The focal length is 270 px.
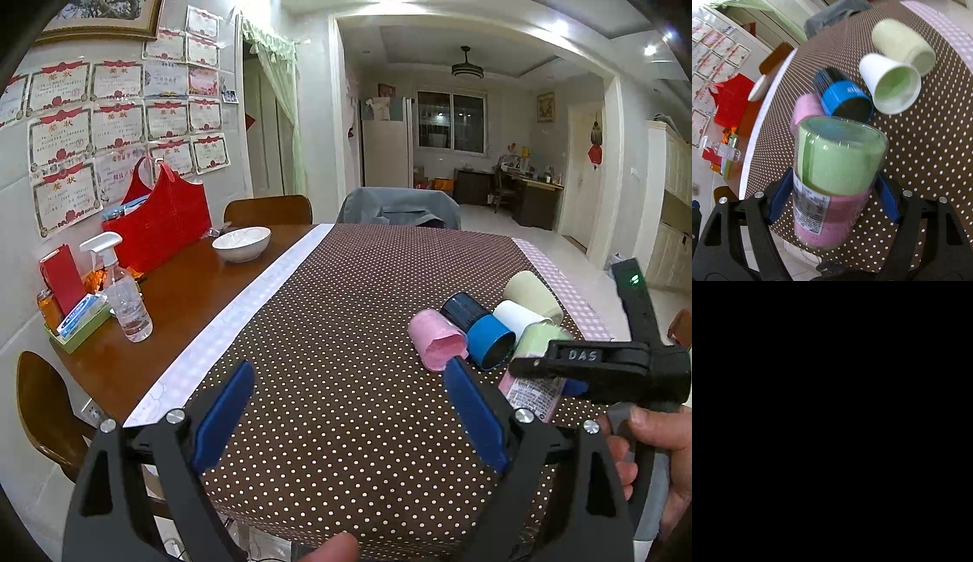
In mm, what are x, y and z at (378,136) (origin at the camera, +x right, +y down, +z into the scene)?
(445, -2213, 3375)

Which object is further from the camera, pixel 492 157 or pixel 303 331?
pixel 492 157

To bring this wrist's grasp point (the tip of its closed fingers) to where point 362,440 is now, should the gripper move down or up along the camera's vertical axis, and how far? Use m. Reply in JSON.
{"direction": "down", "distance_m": 0.123}

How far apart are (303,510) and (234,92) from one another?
180.8 centimetres

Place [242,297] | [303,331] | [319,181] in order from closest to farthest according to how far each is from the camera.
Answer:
[303,331], [242,297], [319,181]

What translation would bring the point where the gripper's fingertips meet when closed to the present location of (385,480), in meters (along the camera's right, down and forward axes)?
(0.037, 0.147, 0.074)

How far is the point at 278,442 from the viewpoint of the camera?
24.6cm

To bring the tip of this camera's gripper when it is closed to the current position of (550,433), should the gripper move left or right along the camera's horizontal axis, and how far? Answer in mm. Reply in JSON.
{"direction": "right", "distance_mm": 65}

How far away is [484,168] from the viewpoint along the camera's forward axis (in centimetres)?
418.4

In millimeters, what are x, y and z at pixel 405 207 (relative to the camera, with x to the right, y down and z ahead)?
(241, -339, 1052)

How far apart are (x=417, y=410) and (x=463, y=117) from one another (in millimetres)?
5288

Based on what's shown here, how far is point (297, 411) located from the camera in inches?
11.19

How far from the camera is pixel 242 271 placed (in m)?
0.617

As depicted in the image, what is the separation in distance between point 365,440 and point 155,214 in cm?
85.6

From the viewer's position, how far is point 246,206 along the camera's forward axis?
1.104 m

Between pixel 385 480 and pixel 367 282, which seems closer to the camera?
pixel 385 480

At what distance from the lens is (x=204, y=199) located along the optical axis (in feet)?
2.951

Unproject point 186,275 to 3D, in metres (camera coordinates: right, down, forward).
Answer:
(-0.435, -0.038, 0.627)

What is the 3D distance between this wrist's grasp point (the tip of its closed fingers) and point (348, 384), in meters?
0.207

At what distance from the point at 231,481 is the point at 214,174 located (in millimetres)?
1416

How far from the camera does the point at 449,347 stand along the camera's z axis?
12.47 inches

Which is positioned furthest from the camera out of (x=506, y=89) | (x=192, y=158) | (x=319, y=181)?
(x=506, y=89)

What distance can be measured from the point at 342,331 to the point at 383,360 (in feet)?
0.289

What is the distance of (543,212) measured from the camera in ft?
10.151

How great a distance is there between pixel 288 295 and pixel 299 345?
0.151 metres

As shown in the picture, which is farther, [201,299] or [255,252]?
[255,252]

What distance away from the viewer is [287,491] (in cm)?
19.6
